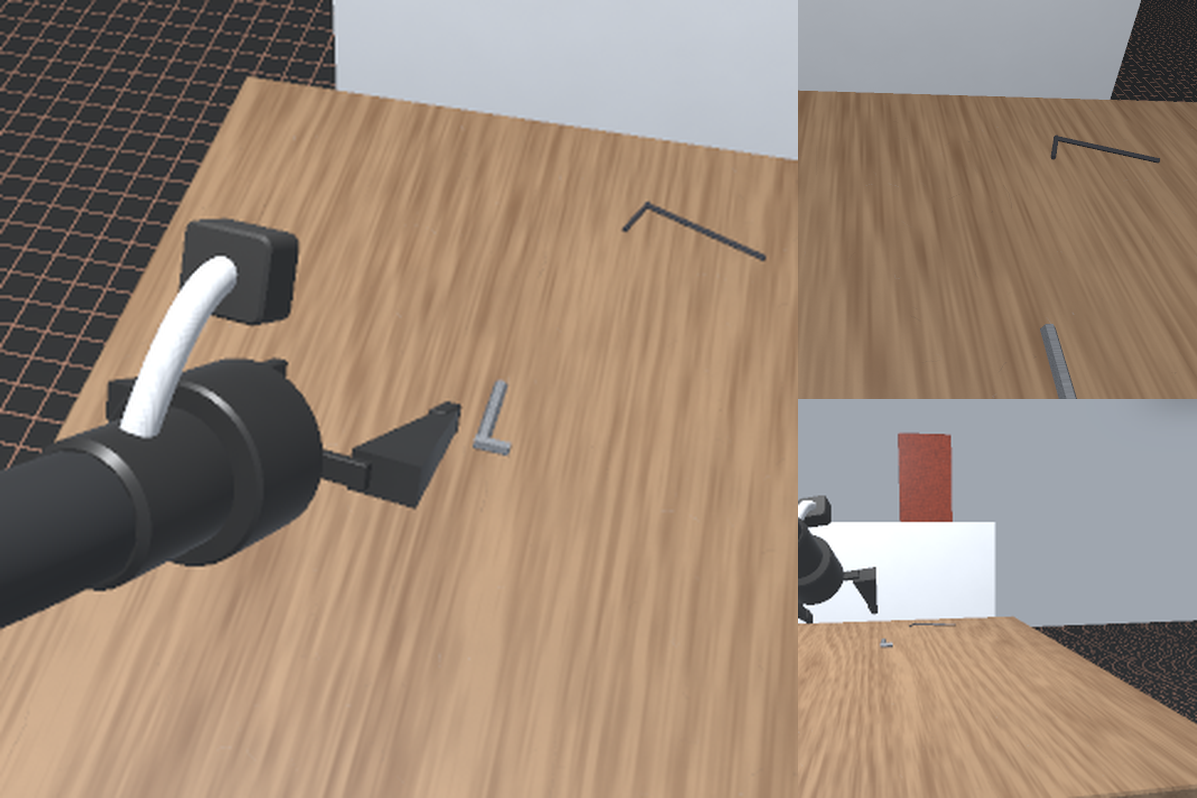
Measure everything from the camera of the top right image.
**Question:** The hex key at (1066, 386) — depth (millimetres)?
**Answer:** 211 millimetres.

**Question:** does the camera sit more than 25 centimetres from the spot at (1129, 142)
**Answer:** Yes.

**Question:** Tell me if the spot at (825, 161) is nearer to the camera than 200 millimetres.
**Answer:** No.

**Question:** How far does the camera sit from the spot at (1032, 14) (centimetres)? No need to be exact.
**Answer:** 64 centimetres.

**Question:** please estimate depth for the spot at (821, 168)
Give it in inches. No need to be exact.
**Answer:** 12 inches.

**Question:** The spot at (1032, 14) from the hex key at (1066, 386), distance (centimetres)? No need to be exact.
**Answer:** 54 centimetres.

